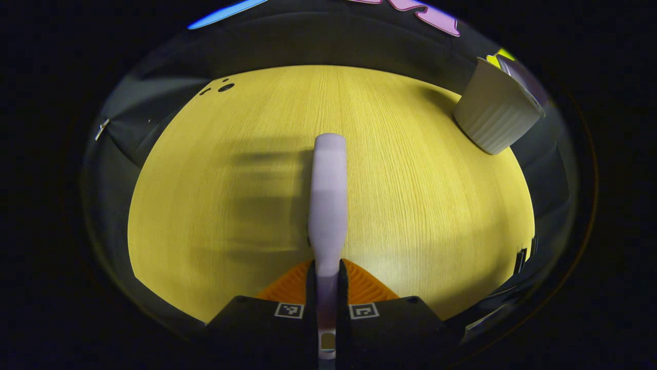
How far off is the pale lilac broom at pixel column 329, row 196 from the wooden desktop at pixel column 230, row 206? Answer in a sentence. The distance of the wooden desktop at pixel column 230, row 206 from the pale lilac broom at pixel column 329, row 196 is about 15.4 cm.
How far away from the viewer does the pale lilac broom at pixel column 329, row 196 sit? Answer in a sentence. The pale lilac broom at pixel column 329, row 196 has a depth from the camera of 13.6 cm.
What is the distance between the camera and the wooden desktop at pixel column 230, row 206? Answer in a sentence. The distance between the lens and the wooden desktop at pixel column 230, row 206 is 20.1 cm.
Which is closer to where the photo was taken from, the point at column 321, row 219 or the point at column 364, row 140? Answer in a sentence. In this photo, of the point at column 321, row 219 and the point at column 364, row 140, the one closer to the camera is the point at column 321, row 219.
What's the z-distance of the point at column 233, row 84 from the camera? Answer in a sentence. Seen from the camera, the point at column 233, row 84 lies at a depth of 35.8 cm.
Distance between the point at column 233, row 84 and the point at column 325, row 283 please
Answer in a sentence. The 3D distance between the point at column 233, row 84 and the point at column 325, row 283 comes to 60.1 cm.
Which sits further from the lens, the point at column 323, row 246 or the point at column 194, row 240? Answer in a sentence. Checking the point at column 194, row 240 against the point at column 323, row 246, the farther from the camera turns out to be the point at column 194, row 240.
